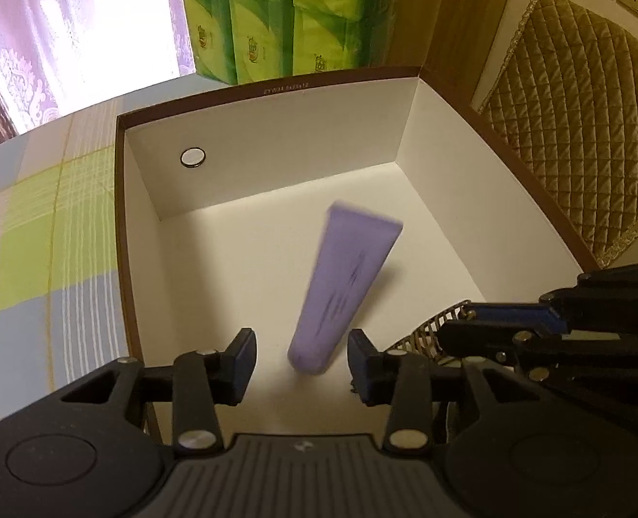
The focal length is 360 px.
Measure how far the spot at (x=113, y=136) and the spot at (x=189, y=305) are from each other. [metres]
0.249m.

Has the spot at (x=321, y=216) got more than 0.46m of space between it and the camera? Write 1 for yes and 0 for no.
0

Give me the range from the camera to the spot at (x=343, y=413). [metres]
0.229m.

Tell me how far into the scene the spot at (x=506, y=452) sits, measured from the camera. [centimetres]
5.3cm.

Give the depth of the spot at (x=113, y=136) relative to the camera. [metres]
0.357m.

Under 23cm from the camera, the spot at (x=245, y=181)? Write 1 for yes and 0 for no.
0

